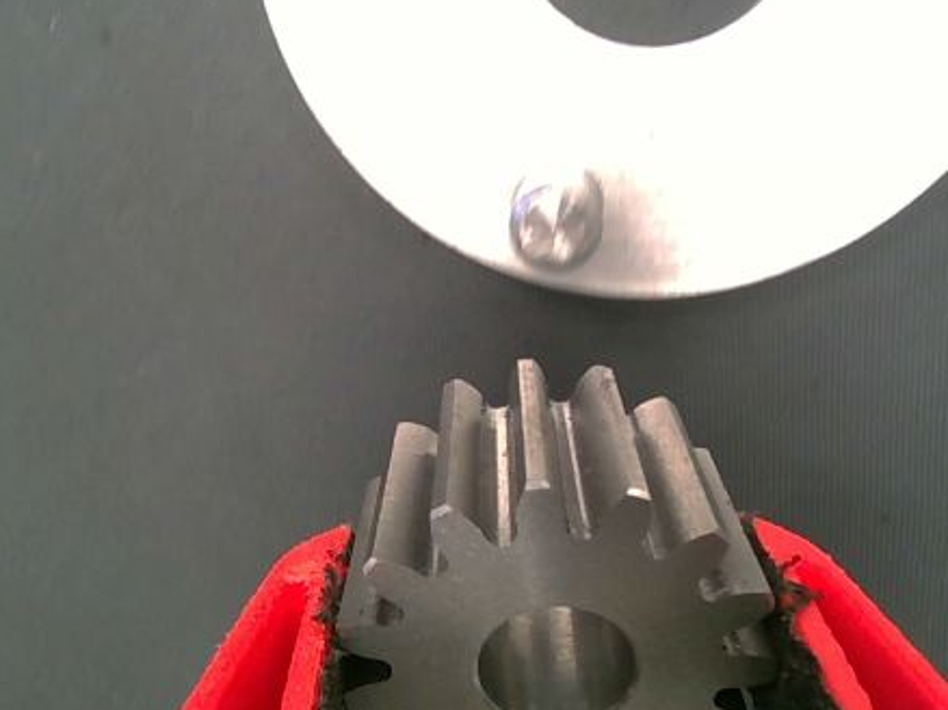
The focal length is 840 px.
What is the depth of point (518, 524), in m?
0.07
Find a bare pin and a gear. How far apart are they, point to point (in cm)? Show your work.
Bare pin: pixel (553, 221), depth ~ 15.2 cm
Gear: pixel (553, 648), depth ~ 8.9 cm
Difference across the image ~ 5.5 cm
Depth difference = 15.2 - 8.9 = 6.3 cm
Total distance = sqrt(difference across the image**2 + depth difference**2) = sqrt(5.5**2 + 6.3**2) = 8.4 cm
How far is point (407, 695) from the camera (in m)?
0.08
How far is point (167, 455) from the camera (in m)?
0.18
